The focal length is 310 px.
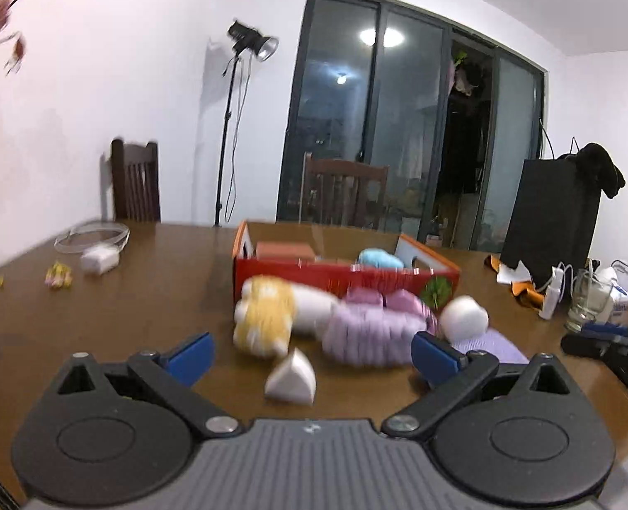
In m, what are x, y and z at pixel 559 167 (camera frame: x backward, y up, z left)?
(-0.558, 0.215, -0.599)

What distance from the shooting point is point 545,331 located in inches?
16.21

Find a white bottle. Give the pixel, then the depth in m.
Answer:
(554, 297), 0.443 m

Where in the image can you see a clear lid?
(93,235)

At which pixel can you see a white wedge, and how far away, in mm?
(292, 380), 241 mm

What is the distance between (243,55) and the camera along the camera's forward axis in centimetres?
166.7

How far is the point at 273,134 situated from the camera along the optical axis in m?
1.951

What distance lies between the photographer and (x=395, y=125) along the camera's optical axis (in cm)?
216.5

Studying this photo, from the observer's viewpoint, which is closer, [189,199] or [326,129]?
[189,199]

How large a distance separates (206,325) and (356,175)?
1.215 meters

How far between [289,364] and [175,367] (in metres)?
0.154

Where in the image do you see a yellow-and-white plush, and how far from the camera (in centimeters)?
(265, 320), 28.6 centimeters

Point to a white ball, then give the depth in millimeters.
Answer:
(466, 317), 339 millimeters

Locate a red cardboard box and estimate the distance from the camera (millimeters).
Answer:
(340, 277), 398 millimeters

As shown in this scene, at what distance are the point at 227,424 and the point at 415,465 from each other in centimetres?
4.1

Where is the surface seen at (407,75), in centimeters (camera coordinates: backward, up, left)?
(-203.3, 139.1, -72.4)

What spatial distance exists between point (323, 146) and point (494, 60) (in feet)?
5.909

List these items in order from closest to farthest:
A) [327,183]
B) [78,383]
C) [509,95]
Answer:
[78,383]
[327,183]
[509,95]

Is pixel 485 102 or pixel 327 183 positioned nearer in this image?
pixel 327 183

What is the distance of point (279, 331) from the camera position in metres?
0.287

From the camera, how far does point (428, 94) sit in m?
2.099

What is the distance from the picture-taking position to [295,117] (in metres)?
2.002

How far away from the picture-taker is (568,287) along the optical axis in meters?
0.552
